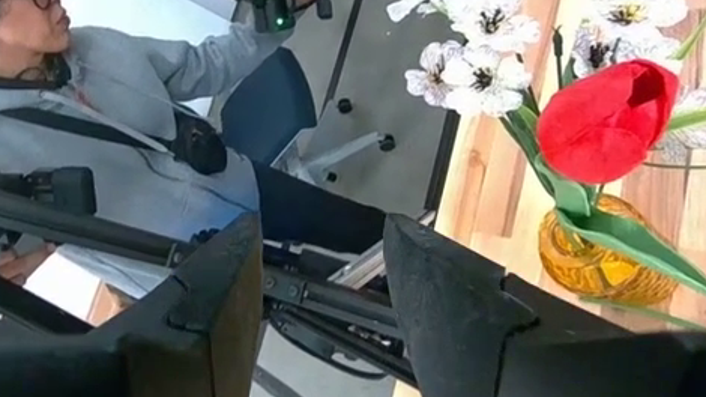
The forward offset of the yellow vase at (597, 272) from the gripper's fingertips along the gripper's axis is 6.9 inches.
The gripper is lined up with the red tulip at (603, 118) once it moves 2.9 inches right and 0.7 inches up.
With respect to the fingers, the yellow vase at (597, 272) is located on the right.
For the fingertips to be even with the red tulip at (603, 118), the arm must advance 1.1 inches.
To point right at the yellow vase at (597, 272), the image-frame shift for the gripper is down.
